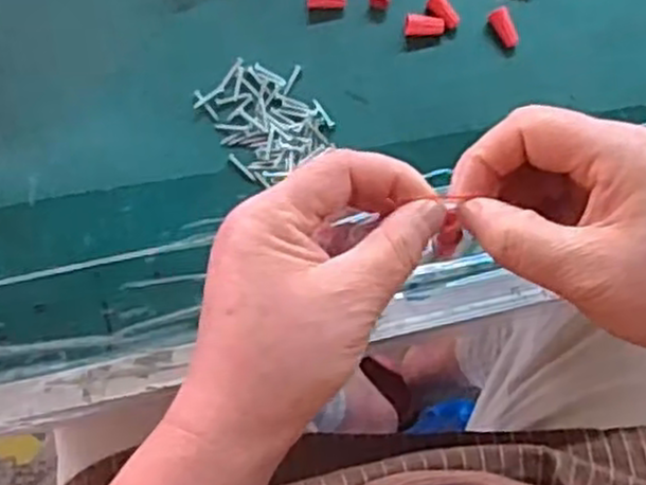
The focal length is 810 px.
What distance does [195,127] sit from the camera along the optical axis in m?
0.463

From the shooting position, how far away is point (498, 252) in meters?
0.297

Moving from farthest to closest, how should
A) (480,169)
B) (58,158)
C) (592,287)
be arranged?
(58,158), (480,169), (592,287)

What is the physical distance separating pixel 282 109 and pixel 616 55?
0.203 meters

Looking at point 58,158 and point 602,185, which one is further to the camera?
point 58,158

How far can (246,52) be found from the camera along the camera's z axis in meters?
0.471

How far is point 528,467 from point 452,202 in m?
0.212

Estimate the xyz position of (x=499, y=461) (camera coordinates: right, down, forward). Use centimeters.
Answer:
(9.9, 12.2, 45.5)

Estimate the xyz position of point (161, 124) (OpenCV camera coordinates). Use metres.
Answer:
(-0.093, -0.068, 0.464)

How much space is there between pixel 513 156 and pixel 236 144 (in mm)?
199

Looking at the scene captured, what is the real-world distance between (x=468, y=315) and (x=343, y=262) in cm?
17.3

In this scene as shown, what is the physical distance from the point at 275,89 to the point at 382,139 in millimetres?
69

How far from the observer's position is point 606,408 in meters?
0.517

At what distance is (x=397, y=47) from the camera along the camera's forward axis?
47.4 centimetres

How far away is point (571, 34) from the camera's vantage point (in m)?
0.479

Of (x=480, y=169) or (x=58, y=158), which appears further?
(x=58, y=158)

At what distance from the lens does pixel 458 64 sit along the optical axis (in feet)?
1.547

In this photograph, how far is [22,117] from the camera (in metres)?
0.465

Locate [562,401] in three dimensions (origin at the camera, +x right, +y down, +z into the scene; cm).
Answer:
(15.6, 10.3, 52.4)

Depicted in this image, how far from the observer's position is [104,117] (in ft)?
1.523

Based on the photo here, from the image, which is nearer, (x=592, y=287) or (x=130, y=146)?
(x=592, y=287)

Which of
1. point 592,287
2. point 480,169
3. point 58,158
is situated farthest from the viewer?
point 58,158

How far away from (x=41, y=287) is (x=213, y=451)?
0.211m
